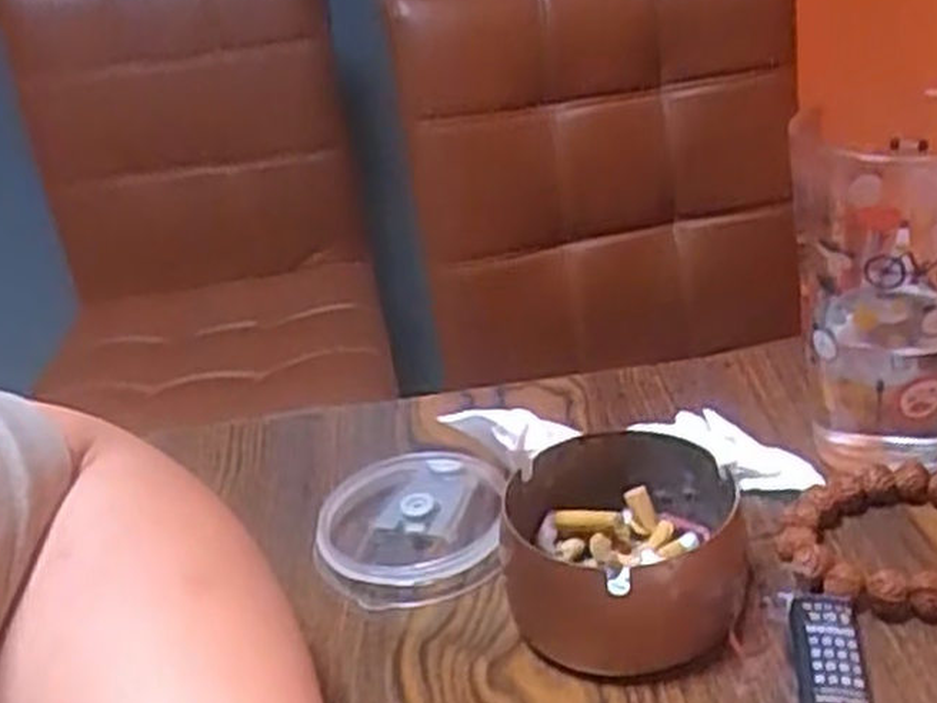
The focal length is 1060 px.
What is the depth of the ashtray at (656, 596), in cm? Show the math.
Edges: (501, 547), (749, 547)
True size ≈ 9.1 cm
Apparent size = 749 - 501 = 248 px
Depth = focal length * true size / apparent size = 1060 * 9.1 / 248 = 38.9 cm
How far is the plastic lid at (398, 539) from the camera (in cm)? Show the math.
Edges: (314, 533), (500, 533)
True size ≈ 7.6 cm
Apparent size = 500 - 314 = 186 px
Depth = focal length * true size / apparent size = 1060 * 7.6 / 186 = 43.3 cm
